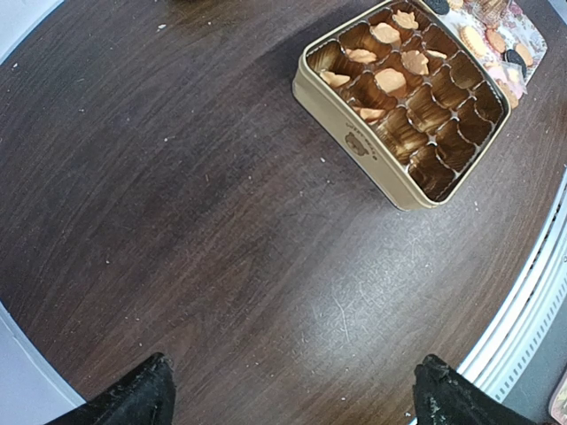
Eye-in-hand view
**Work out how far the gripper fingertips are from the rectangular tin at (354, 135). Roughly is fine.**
~212 millimetres

